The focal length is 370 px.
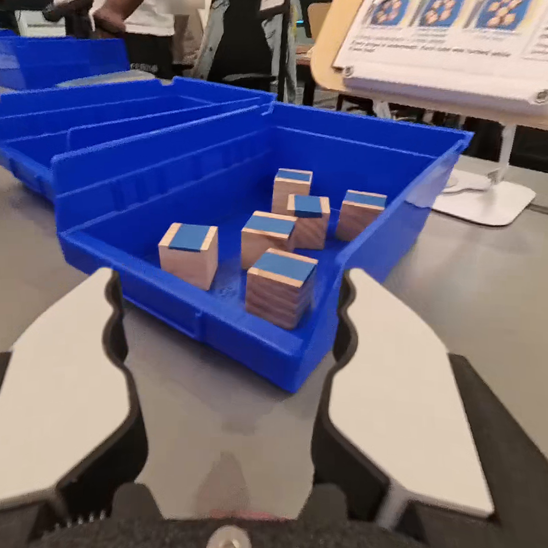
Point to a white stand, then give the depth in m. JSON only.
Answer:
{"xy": [484, 196], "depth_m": 0.515}

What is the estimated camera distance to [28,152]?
44.0 centimetres

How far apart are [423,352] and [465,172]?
0.574m

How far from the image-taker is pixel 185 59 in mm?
2531

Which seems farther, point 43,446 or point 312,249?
point 312,249

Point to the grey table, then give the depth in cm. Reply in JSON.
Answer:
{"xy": [532, 331], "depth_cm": 29.3}

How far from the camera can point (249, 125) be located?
41.0 centimetres

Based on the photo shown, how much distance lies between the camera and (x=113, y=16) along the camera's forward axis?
1001 mm

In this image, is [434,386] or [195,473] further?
[195,473]

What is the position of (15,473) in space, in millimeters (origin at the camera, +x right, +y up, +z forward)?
(-43, -34, 55)

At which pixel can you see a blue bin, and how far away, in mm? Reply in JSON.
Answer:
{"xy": [199, 324], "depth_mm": 203}

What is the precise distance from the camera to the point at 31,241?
342mm

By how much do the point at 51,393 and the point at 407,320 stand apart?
0.088 meters

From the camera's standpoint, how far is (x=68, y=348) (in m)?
0.082

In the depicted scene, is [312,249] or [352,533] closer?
[352,533]

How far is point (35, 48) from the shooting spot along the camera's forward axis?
2.641 ft

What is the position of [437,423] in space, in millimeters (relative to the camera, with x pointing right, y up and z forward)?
(31, -29, 73)

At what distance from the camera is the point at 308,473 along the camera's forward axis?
7.14 inches

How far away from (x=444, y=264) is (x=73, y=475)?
0.366 m

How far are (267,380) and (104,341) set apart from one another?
156 millimetres
